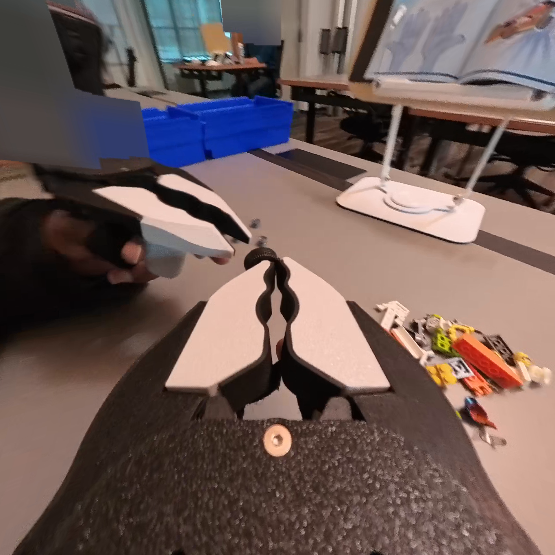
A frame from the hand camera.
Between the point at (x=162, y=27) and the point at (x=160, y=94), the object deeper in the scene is the point at (x=162, y=27).
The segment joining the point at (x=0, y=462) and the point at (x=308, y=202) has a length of 47.1 centimeters.
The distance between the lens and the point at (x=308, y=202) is 44.9 centimeters.
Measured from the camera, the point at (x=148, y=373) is 6.7 centimeters away.
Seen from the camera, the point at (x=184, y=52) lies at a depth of 454.6 centimeters.
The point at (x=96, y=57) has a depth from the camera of 14.7 centimeters.
